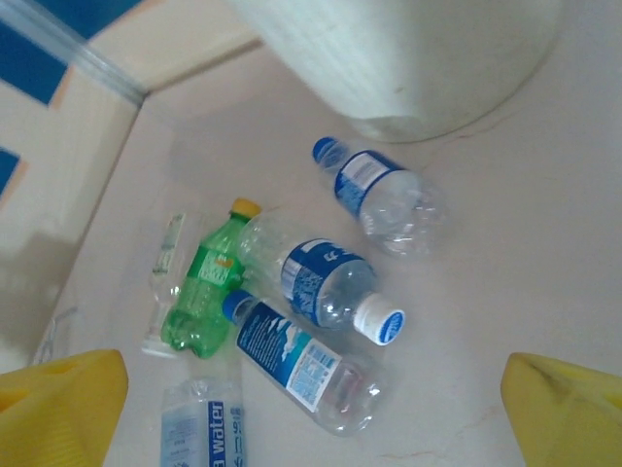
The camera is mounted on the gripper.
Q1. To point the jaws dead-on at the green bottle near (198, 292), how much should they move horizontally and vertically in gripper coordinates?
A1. Left: 11cm, down: 14cm

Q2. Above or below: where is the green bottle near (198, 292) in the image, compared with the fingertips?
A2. Above

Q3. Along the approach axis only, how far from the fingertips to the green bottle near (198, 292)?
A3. 22cm

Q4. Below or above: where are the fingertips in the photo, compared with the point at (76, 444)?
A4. Above

